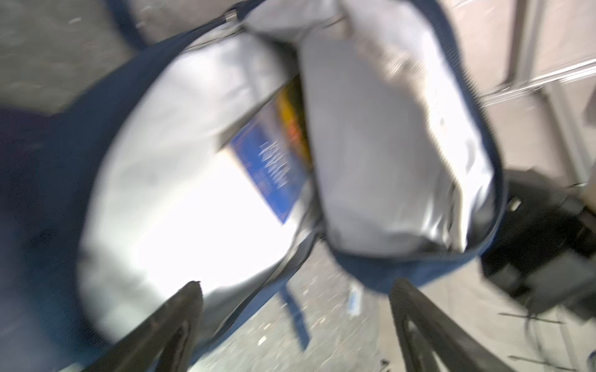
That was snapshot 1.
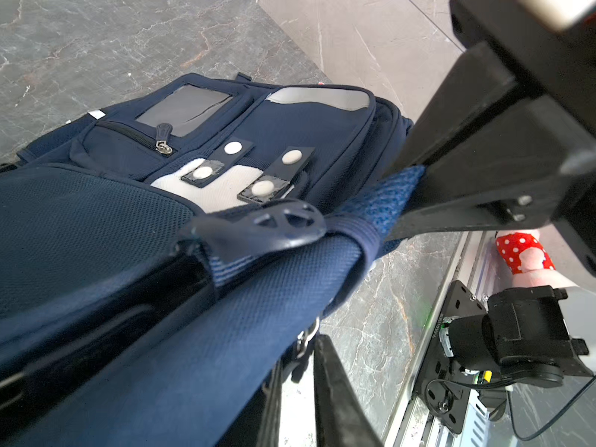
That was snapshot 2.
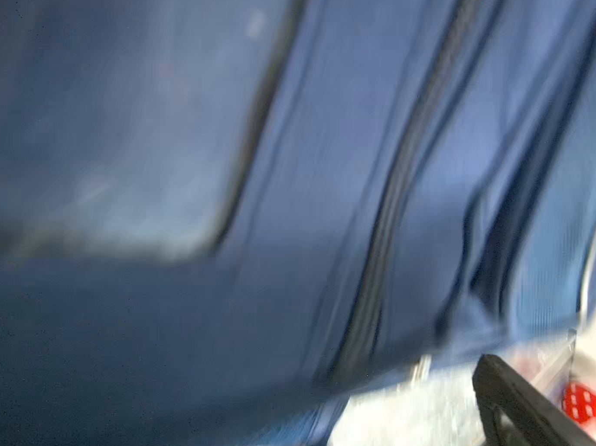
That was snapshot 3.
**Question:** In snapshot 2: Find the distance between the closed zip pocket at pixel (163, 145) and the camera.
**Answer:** 24.1 cm

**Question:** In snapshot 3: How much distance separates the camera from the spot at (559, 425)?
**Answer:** 5.9 cm

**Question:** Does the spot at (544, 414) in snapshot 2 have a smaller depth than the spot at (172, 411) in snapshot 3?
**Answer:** no

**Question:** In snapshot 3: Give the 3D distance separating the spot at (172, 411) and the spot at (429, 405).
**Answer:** 21.7 cm

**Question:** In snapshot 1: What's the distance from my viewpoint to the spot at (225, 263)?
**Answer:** 18.2 cm

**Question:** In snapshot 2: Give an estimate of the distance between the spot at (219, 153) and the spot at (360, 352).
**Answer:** 27.3 cm

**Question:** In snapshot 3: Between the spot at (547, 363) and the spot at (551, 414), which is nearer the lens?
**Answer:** the spot at (551, 414)

